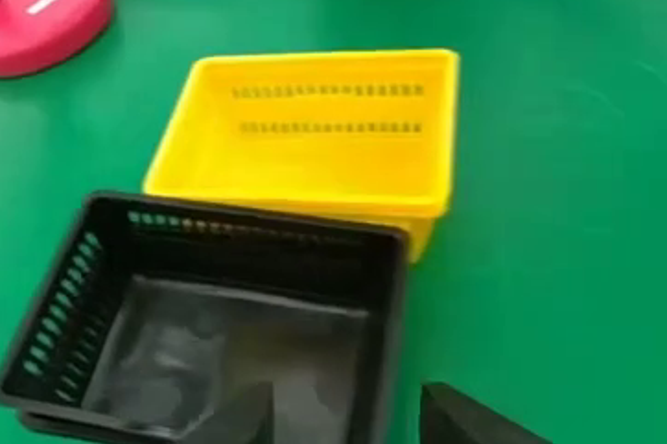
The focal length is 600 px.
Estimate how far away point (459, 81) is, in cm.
40.7
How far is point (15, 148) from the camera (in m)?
0.447
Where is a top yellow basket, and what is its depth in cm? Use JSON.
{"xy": [310, 131], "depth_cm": 37.7}
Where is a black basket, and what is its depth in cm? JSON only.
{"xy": [203, 301], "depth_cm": 32.9}
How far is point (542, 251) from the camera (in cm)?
32.4
